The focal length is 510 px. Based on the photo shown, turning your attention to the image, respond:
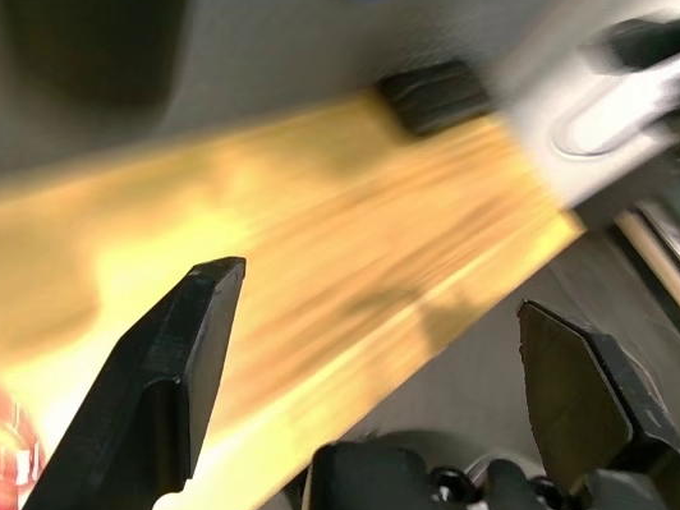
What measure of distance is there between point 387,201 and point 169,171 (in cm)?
22.4

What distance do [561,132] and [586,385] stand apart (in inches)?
41.05

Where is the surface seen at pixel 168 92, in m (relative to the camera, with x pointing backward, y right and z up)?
(-0.369, -0.124, 0.117)

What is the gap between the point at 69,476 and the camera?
0.214 feet

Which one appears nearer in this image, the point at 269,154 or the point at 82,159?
the point at 82,159

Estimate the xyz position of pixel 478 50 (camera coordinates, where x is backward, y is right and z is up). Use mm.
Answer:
(-728, 198, 294)

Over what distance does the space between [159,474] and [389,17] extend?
490mm

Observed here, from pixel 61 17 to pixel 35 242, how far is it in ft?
0.60

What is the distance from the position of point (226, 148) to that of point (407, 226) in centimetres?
20.0

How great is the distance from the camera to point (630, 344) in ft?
5.23

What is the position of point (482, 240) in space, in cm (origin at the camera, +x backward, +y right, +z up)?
(-58.1, 16.4, 1.6)

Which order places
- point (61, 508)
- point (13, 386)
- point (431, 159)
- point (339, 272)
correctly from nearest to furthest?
point (61, 508) → point (13, 386) → point (339, 272) → point (431, 159)

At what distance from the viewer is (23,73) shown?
278mm

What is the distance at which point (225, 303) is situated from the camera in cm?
11.0

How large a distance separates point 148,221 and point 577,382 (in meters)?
0.39

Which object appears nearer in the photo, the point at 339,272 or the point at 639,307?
the point at 339,272

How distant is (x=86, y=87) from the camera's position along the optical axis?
0.32m

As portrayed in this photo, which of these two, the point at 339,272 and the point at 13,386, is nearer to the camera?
the point at 13,386

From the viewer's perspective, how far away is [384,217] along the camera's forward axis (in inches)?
21.07

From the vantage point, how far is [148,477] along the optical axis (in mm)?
83

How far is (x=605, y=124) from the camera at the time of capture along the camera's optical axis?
37.88 inches

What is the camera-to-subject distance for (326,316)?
1.472 feet

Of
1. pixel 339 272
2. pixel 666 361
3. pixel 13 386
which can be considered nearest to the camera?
pixel 13 386
